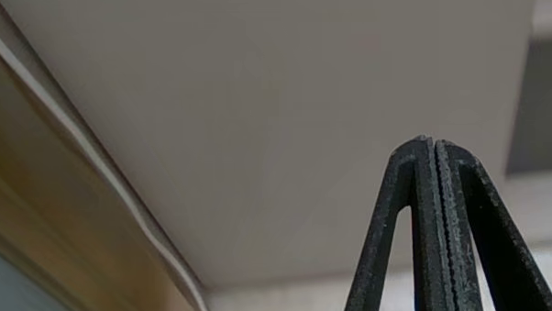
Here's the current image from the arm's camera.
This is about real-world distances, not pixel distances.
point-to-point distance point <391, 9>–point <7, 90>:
0.29 m
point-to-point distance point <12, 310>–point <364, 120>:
0.36 m
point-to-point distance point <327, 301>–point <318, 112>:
0.39 m
